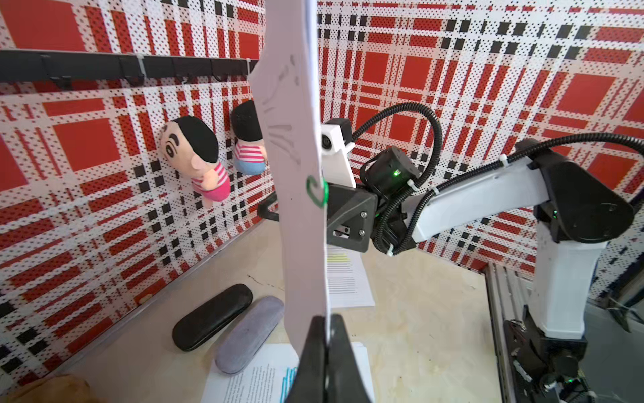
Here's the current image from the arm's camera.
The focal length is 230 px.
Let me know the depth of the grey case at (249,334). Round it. 0.44 m
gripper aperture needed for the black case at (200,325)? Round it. 0.06 m
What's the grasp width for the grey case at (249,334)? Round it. 0.06 m
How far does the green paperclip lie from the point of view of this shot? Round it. 0.08 m
